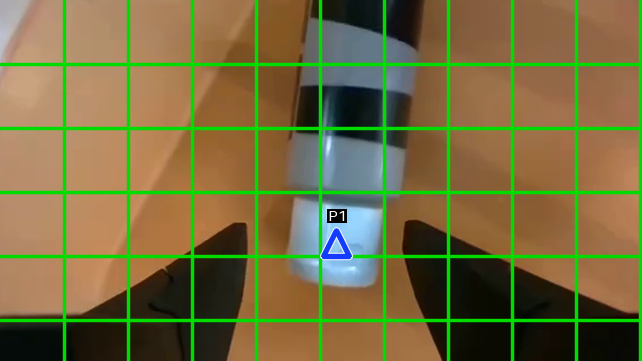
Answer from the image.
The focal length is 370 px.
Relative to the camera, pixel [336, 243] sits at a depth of 10 cm.
